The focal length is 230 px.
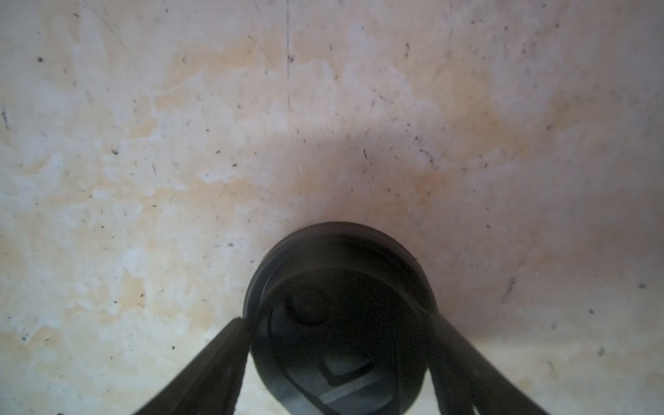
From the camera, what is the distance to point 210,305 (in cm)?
11.9

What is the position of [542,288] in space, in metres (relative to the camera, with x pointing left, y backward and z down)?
(-0.094, -0.105, 0.036)

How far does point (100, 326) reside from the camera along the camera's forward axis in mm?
127

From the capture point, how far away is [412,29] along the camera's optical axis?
0.09m

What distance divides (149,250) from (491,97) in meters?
0.17

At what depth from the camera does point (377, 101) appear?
0.314 feet

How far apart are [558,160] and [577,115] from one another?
0.055 ft

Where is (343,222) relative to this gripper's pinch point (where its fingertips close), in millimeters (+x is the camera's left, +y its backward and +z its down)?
(-3, -10, -43)

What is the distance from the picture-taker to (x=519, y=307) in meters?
0.11

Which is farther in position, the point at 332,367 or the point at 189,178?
the point at 189,178

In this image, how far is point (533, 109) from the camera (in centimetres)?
9.2

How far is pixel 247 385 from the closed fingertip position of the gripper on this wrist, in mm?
68

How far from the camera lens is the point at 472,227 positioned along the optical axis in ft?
0.34

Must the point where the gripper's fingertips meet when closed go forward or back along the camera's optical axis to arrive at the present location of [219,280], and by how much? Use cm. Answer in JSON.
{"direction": "forward", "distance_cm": 2.1}

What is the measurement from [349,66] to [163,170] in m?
0.09

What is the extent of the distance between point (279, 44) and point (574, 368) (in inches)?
7.59

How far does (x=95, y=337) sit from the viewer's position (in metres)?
0.13

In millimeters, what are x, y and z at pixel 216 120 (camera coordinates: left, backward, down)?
(52, -102, -34)

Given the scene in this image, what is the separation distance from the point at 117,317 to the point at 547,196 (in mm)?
216

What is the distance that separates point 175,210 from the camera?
0.11m

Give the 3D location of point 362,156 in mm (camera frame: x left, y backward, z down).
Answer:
(-12, -100, -19)

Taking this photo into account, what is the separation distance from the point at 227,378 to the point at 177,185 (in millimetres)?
79

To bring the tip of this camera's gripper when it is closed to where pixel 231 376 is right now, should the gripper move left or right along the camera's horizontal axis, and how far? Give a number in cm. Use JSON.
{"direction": "left", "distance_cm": 3.7}
